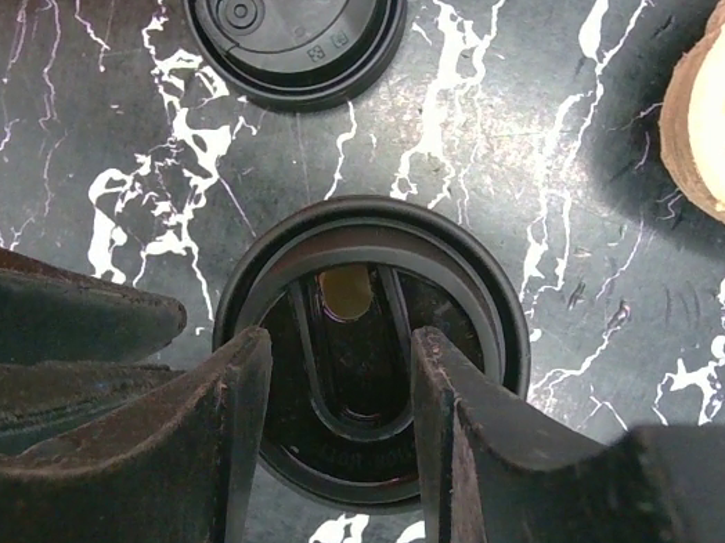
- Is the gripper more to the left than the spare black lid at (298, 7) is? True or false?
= False
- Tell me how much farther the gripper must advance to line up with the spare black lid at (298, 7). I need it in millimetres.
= 136
